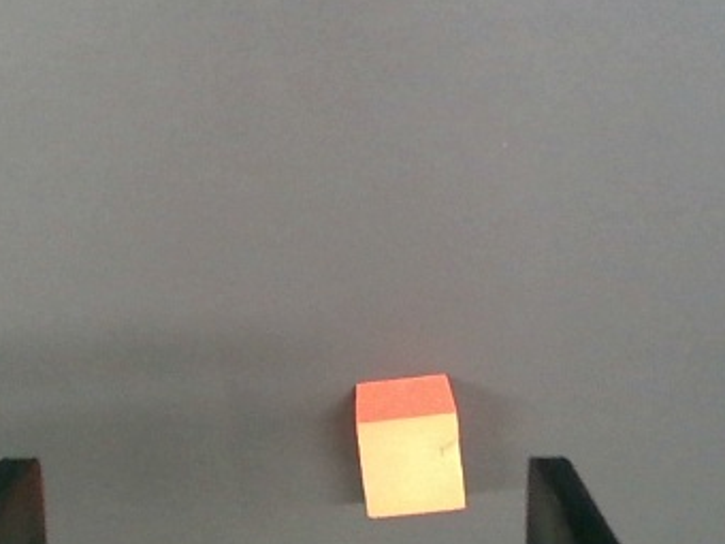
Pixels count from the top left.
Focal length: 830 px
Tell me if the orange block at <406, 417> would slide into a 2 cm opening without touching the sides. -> No.
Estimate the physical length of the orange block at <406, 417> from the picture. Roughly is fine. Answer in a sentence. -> Measured along its longest side, the orange block at <406, 417> is about 8 cm.
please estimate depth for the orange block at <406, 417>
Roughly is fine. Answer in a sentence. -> The orange block at <406, 417> appears at a camera distance of 50 cm.
